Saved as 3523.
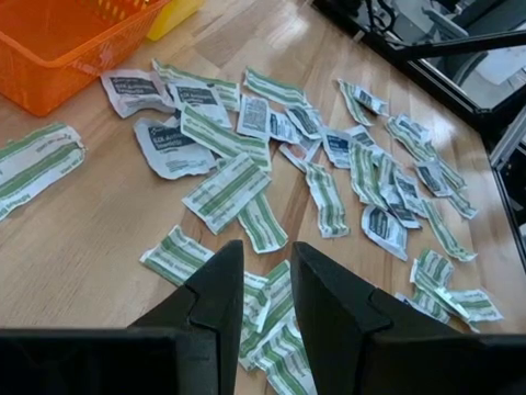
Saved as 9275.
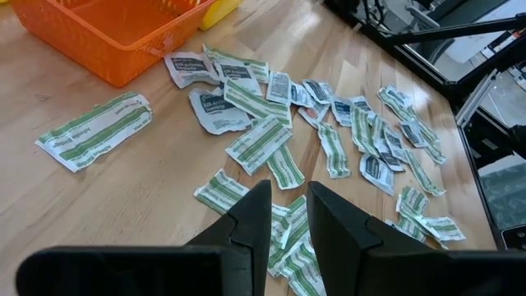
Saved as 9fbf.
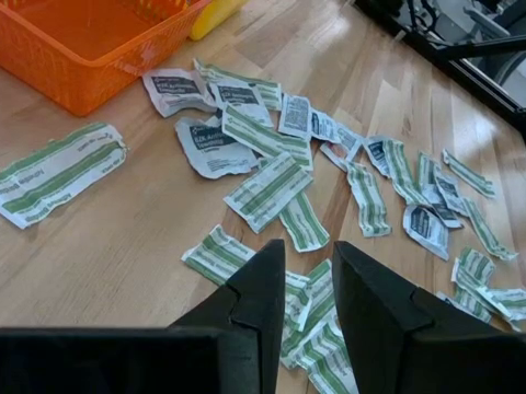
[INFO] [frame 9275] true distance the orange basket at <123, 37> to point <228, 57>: 0.12 m
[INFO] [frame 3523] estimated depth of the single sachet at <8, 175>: 0.19 m
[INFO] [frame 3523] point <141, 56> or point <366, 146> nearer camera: Point <141, 56>
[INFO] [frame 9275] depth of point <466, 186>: 0.46 m
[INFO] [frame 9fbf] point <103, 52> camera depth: 0.27 m
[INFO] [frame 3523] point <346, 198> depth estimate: 0.36 m
